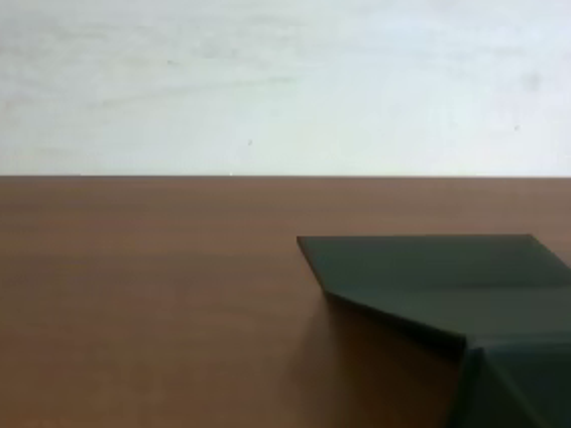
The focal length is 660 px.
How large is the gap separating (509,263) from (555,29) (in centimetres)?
24.3

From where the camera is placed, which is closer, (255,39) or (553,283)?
(553,283)

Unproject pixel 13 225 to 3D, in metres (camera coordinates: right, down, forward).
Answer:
(-0.216, 0.008, 0.496)

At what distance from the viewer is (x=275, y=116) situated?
62.3 cm

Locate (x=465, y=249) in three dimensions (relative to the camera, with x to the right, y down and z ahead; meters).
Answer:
(0.141, 0.030, 0.560)

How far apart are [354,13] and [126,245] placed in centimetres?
28.7

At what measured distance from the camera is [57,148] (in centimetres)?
57.9

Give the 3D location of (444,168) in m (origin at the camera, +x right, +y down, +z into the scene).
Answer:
(0.154, -0.044, 0.695)

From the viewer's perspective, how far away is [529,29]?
0.65 m

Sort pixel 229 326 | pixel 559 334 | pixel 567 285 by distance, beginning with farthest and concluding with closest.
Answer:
1. pixel 567 285
2. pixel 229 326
3. pixel 559 334

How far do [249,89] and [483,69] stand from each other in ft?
0.72

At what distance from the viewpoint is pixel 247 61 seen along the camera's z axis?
593 millimetres

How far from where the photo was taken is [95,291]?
431 millimetres

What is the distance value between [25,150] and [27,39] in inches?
3.90

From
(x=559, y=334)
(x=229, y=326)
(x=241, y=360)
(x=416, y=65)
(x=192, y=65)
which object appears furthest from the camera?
(x=416, y=65)

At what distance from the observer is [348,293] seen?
0.47 meters

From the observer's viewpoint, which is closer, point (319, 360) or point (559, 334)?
point (559, 334)

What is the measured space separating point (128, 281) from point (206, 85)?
0.722 feet

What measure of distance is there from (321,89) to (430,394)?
1.063 feet

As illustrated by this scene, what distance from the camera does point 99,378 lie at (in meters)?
0.35

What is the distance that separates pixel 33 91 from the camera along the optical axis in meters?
0.55

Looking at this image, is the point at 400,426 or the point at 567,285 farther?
the point at 567,285

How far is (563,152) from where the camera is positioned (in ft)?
2.37
